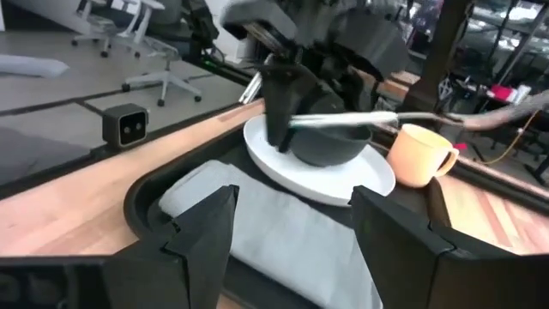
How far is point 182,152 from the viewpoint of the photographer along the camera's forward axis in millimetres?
391

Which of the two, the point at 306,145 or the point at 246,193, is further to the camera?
the point at 306,145

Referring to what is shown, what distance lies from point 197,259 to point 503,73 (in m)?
4.970

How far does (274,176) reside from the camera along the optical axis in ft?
1.233

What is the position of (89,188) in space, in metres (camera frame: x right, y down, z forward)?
(-0.191, 0.038, 0.289)

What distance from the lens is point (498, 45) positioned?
3.731 meters

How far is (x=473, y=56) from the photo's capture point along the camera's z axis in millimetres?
3849

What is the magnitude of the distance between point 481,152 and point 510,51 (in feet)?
4.861

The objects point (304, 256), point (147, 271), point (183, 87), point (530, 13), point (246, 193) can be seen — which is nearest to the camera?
point (147, 271)

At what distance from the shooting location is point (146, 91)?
2.582 m

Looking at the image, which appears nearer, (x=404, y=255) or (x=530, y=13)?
(x=404, y=255)

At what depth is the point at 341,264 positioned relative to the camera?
0.287 metres

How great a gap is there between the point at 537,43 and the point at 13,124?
5.455 m

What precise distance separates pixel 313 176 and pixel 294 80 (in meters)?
0.206

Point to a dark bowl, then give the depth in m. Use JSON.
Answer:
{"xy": [322, 146], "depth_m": 0.396}

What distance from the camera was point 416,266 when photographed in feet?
0.220

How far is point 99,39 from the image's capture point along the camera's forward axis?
3.296 m

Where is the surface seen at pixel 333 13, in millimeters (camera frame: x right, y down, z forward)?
(51, -116, 232)
